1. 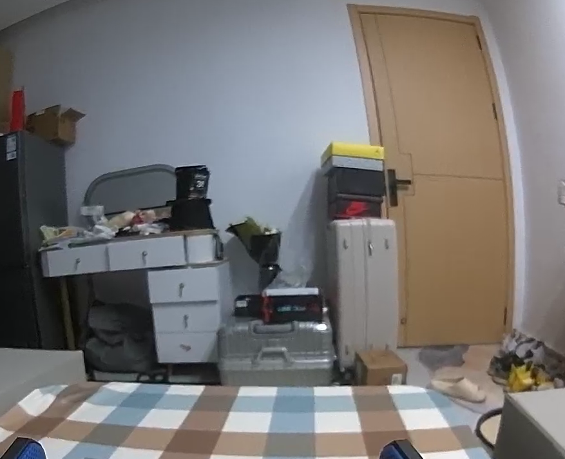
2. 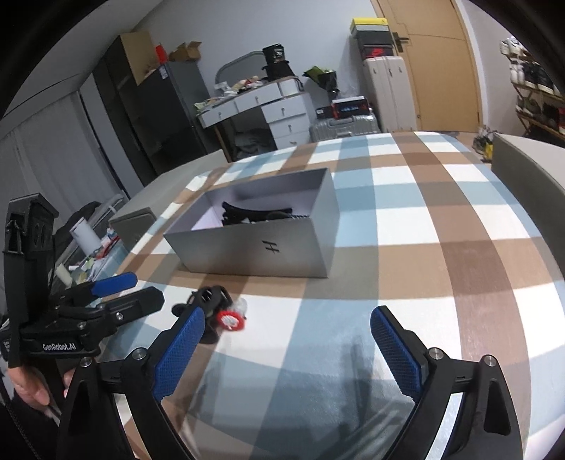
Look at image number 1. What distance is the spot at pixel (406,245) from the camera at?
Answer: The spot at pixel (406,245) sits about 2.25 meters away.
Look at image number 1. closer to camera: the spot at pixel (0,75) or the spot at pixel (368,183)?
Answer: the spot at pixel (368,183)
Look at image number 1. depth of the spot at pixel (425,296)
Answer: Maybe 2.25 meters.
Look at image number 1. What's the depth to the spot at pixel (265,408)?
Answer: I'd estimate 0.56 meters.
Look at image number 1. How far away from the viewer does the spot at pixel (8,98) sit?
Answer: That's 2.30 meters.
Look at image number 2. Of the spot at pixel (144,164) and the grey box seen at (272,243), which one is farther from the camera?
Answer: Probably the spot at pixel (144,164).
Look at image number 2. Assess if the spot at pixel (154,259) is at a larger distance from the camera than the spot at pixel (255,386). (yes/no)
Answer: yes
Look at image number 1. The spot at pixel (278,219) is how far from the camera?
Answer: That's 2.26 meters.
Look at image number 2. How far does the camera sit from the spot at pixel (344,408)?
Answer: Looks like 0.10 meters.
